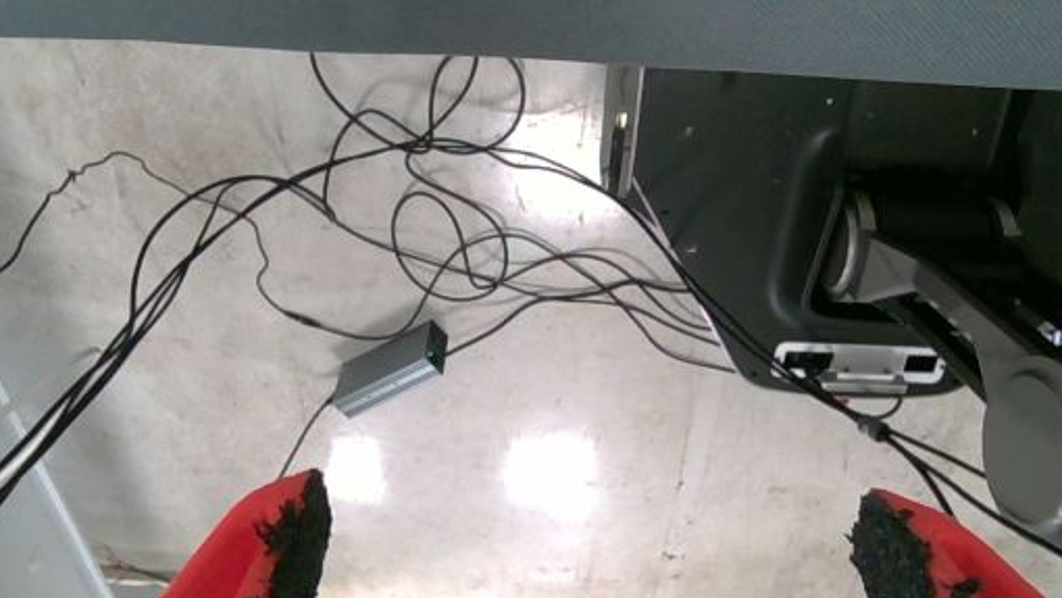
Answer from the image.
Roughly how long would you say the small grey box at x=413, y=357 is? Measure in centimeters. 21.7 cm
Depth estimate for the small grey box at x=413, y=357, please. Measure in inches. 52.9 in
